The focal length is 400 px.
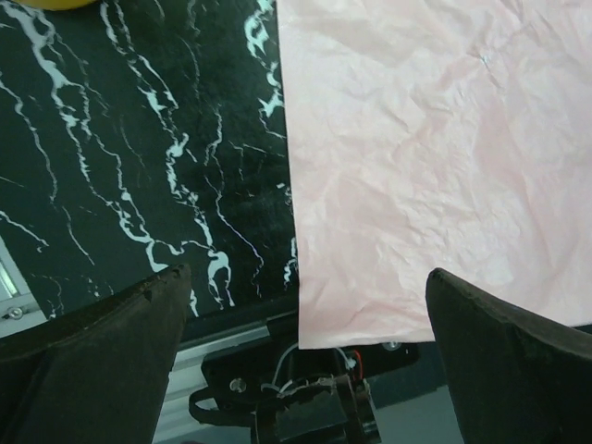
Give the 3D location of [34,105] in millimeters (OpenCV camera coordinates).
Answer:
(-195, -87, 305)

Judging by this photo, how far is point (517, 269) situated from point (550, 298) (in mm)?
42

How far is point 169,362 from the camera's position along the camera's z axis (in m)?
0.132

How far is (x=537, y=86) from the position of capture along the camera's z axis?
12.20 inches

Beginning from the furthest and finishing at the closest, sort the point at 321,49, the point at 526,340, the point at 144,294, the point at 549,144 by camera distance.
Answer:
the point at 549,144, the point at 321,49, the point at 144,294, the point at 526,340

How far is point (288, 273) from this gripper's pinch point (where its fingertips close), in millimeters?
205

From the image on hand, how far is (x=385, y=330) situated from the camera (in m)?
0.320

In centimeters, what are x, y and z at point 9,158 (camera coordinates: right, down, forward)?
(-22.1, -4.9, 31.6)

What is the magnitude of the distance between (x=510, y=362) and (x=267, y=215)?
26.3 centimetres

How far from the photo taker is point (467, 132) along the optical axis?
31.6 centimetres

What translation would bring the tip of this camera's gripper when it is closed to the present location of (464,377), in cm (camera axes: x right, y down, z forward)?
(4.4, 2.5, -3.8)

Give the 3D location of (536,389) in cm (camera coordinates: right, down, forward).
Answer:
(4.7, 3.3, 7.5)

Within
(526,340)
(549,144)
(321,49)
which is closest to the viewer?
(526,340)

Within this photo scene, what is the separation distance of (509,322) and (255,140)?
25.9cm

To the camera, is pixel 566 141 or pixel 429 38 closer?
pixel 429 38

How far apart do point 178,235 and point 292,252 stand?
9.7cm

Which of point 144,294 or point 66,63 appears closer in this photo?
point 144,294

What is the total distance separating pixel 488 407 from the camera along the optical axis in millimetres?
95

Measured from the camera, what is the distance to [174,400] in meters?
0.385

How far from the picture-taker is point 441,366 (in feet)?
1.265

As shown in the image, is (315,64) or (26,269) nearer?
(315,64)

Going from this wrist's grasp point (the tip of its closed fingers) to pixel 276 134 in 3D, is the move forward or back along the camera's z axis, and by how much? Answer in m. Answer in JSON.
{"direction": "forward", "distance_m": 0.169}

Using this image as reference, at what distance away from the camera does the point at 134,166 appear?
0.321m

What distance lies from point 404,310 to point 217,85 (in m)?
0.232

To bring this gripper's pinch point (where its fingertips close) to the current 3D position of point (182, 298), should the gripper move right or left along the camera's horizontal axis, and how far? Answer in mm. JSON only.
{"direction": "left", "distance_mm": 44}

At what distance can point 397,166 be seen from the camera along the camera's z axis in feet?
1.056

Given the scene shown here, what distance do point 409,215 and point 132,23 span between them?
0.254 metres
